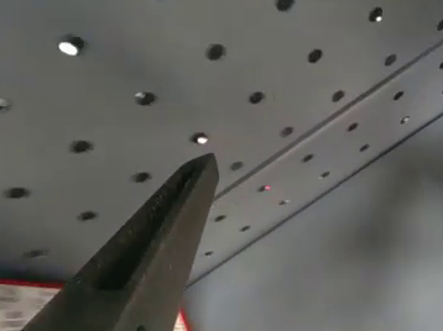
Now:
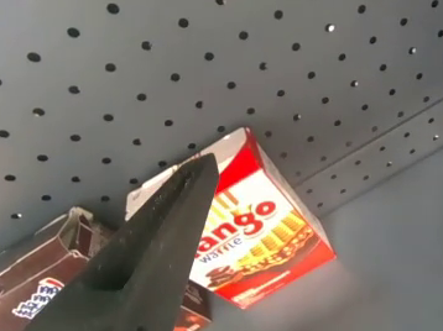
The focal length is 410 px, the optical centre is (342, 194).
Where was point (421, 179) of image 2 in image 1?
[344, 222]
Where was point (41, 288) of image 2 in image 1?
out of view
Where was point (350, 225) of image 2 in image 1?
[228, 309]
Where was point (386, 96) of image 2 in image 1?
[248, 103]
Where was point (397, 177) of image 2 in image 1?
[304, 215]
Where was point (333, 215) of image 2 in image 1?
[200, 287]
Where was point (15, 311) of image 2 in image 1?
out of view
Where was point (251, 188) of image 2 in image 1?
out of view
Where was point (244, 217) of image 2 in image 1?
out of view
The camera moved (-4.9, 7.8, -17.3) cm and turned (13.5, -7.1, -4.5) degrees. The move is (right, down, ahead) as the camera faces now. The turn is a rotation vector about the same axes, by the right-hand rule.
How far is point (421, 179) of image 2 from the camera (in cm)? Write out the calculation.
Match in image 1: (344, 222)
Lens distortion: small
Without the rotation = (344, 222) rotated by (-13.5, 7.1, 4.5) degrees = (390, 325)
Disparity in y = 325 - 179 = 146 px
Pixels from centre = 325 - 194 = 131 px
Depth = (focal length · move down - pixels from centre · move ahead) / disparity = (410 · 7.8 - 131 · (-17.3)) / 146 = (3198 - (-2266.3)) / 146 = 5464.3 / 146 = 37.4 cm
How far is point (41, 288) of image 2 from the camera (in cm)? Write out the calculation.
Match in image 1: out of view, so can't triangulate
Depth by eye ≈ 26.0 cm
